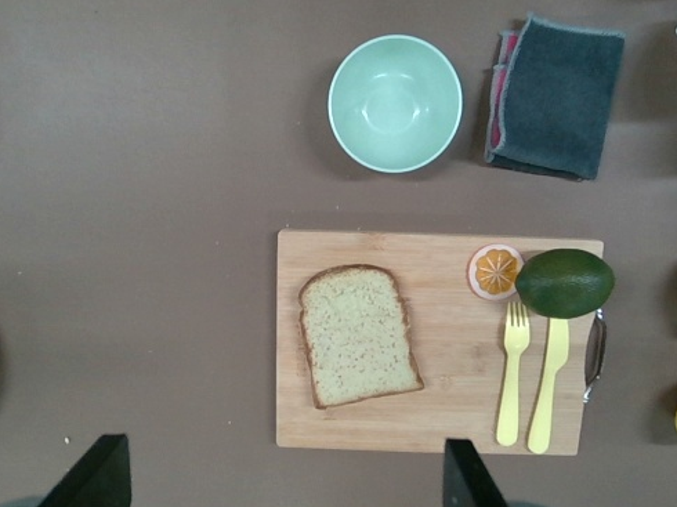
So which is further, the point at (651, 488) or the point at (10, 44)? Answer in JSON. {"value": "point at (651, 488)"}
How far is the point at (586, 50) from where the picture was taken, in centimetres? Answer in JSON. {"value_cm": 50.9}
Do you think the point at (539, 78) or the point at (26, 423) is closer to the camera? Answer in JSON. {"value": "point at (539, 78)"}
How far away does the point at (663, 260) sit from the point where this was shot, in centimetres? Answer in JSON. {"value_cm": 55.9}
